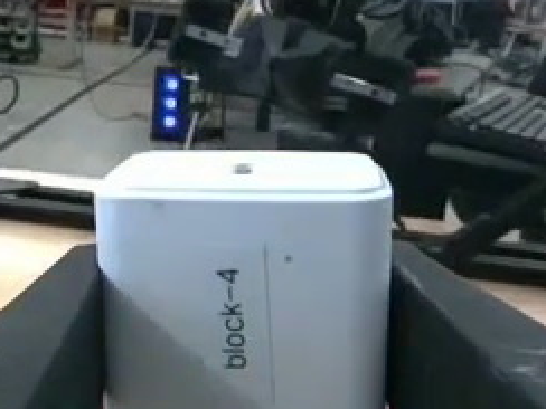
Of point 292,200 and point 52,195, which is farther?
point 52,195

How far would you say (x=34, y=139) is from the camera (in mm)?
3863

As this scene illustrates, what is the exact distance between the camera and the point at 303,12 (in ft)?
1.882

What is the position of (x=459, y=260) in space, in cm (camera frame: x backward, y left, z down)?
(-77.6, -18.6, 5.5)

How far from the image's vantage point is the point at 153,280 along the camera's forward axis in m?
0.094

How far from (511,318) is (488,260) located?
28.41 inches

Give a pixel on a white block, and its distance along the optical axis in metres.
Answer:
(240, 325), 0.095 metres

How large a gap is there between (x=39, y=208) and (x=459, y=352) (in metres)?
0.725

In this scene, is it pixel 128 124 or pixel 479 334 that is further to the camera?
pixel 128 124

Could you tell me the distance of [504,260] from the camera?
78.6 cm

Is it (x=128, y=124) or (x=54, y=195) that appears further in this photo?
(x=128, y=124)

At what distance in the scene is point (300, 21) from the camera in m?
0.555

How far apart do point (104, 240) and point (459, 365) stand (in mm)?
45

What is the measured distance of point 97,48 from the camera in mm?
5419

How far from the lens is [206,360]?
0.096 m

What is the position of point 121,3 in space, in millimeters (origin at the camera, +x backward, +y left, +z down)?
(-5216, 1130, -1502)

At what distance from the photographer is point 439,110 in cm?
104.1
